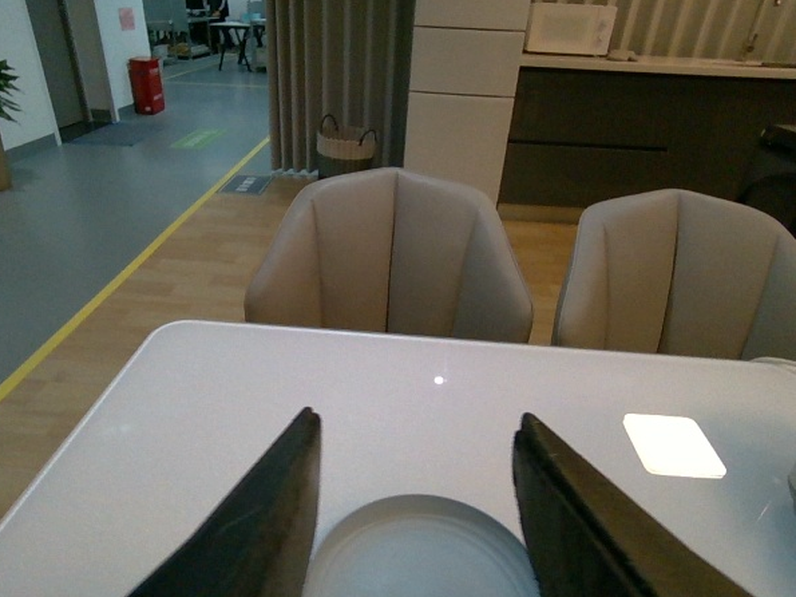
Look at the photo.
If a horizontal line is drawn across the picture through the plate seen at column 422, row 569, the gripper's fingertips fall above it.
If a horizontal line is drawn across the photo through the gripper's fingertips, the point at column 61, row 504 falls below it.
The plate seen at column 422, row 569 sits 40 centimetres from the gripper's fingertips.
